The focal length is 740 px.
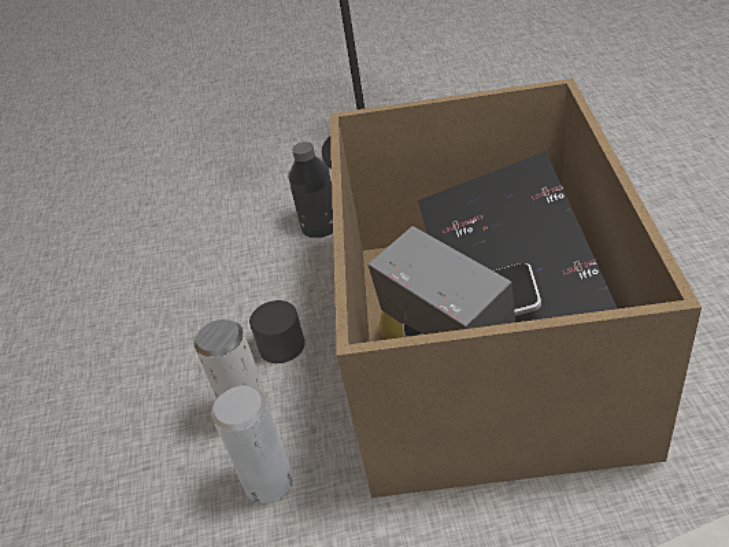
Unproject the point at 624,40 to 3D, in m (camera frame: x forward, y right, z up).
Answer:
(1.410, 0.499, 0.447)

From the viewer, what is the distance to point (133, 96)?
151.8 centimetres

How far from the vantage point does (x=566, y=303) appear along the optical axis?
2.440 feet

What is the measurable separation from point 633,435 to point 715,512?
10.2 cm

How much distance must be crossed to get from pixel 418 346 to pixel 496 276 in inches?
5.11

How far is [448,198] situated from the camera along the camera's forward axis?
34.22 inches

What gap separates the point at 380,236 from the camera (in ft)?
3.39

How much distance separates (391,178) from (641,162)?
0.42 meters

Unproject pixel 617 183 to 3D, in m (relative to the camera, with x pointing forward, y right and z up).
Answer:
(0.743, 0.256, 0.091)

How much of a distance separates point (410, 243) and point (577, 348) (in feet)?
0.67

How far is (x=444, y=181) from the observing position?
3.203 feet

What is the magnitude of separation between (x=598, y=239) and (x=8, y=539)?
0.72 meters

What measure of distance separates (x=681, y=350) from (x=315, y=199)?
0.56 m

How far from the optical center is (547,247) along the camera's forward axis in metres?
0.79

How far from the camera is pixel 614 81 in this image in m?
1.30

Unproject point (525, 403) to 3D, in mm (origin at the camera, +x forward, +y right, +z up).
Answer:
(670, 146, -118)

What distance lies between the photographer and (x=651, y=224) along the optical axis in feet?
2.23

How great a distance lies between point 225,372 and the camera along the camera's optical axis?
0.78 m
